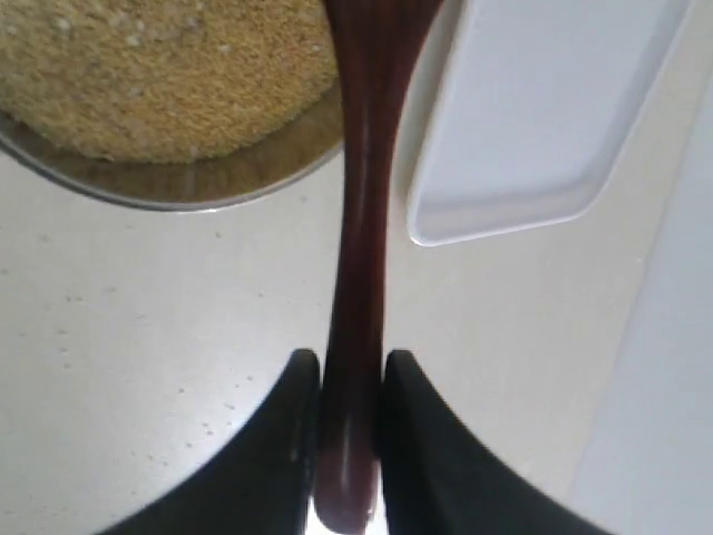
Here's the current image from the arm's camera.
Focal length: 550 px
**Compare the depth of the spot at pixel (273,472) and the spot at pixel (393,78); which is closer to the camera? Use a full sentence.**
Weighing the spot at pixel (273,472) against the spot at pixel (393,78) for camera distance, the nearer is the spot at pixel (273,472).

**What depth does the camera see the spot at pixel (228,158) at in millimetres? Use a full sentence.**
The range from the camera to the spot at pixel (228,158) is 189 mm.

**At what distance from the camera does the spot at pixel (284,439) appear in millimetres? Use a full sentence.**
From where the picture was taken, the spot at pixel (284,439) is about 81 mm away.

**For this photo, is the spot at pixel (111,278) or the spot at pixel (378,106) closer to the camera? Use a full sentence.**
Out of the spot at pixel (111,278) and the spot at pixel (378,106), closest to the camera is the spot at pixel (378,106).

